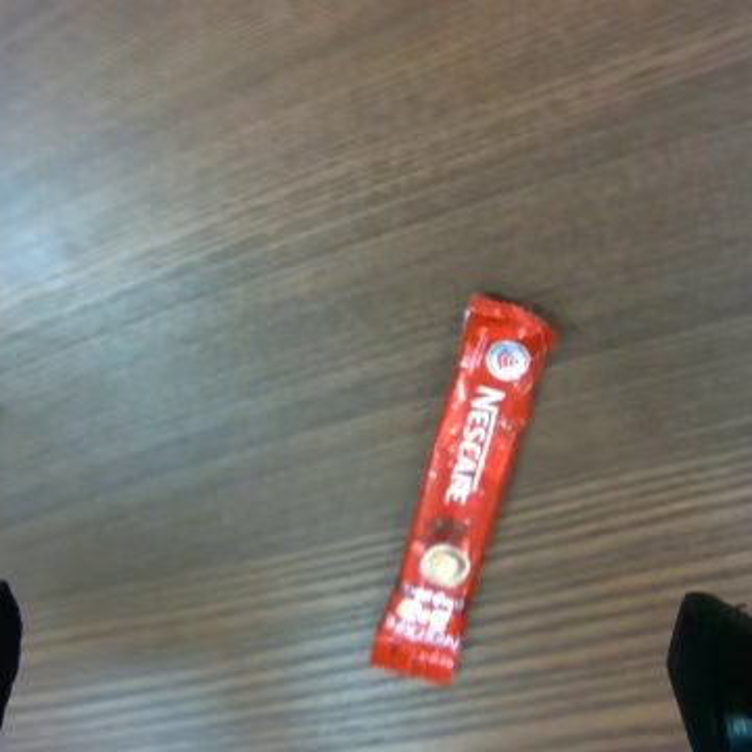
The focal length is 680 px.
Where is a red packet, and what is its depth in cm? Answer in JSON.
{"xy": [506, 335], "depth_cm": 24.0}
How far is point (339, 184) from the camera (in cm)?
25.3
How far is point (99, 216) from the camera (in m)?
0.273
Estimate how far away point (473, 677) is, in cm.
27.6
